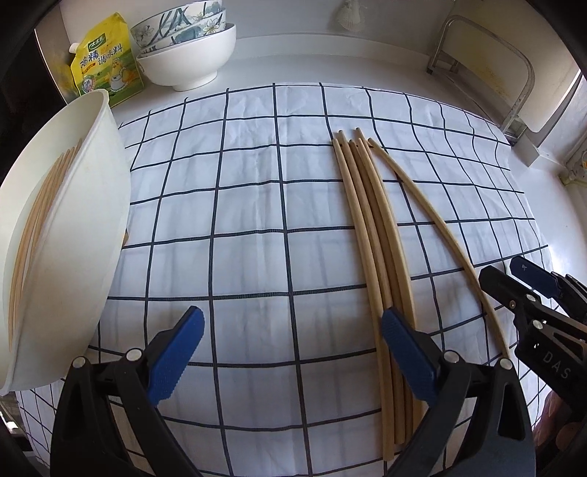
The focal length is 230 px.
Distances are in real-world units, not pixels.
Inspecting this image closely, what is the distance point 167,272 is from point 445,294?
0.184 m

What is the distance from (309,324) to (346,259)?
44 millimetres

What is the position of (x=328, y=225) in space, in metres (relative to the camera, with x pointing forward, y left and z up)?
(0.142, -0.022, 0.014)

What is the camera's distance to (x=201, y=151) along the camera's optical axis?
165 mm

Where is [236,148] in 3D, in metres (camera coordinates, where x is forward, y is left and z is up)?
(0.167, 0.047, 0.080)

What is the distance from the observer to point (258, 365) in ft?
0.354

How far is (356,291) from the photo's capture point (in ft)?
0.412

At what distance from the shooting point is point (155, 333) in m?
0.111

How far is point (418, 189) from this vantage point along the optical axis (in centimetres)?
15.5

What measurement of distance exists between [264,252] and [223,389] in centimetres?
8.4

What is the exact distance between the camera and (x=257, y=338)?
0.114 m

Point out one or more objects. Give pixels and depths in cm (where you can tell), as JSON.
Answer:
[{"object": "lone chopstick", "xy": [442, 227], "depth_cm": 14.4}, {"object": "white container", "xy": [69, 235]}]

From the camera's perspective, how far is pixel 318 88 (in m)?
0.178

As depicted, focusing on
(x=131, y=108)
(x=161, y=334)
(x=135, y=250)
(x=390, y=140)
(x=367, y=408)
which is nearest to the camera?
(x=161, y=334)

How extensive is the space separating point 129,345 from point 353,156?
0.213 meters

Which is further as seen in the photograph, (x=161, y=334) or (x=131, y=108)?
(x=131, y=108)

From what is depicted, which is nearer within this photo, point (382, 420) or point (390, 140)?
point (382, 420)

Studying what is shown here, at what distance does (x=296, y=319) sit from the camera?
11.9 centimetres
